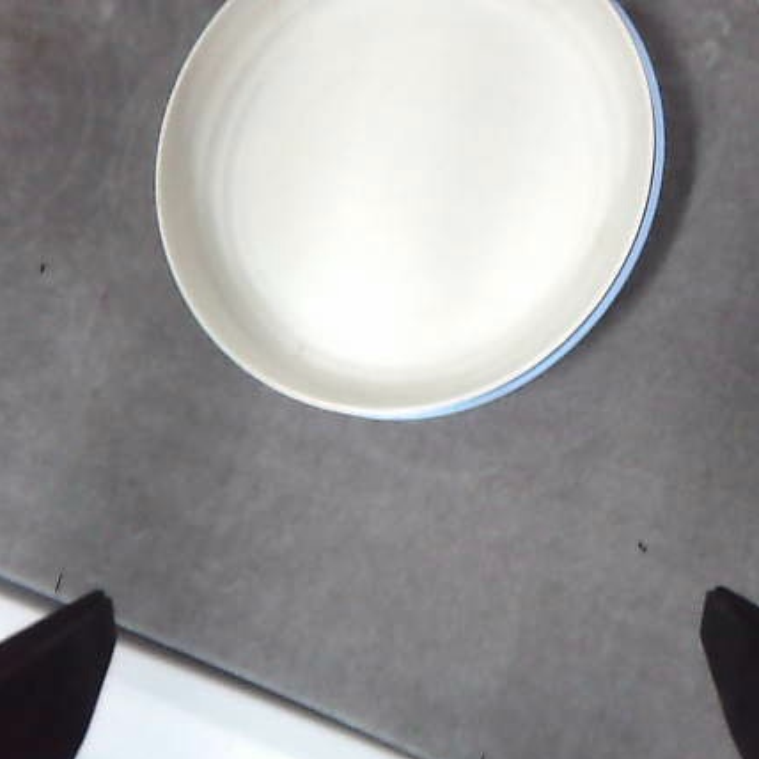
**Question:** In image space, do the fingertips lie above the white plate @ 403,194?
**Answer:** no

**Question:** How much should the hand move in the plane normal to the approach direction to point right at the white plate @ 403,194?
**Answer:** left by 0.1 inches, up by 1.6 inches

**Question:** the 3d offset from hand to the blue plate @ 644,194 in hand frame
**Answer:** right by 3.5 inches, up by 1.7 inches, forward by 8.3 inches

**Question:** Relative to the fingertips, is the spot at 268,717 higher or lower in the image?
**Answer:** lower

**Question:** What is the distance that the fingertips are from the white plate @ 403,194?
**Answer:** 10.1 inches

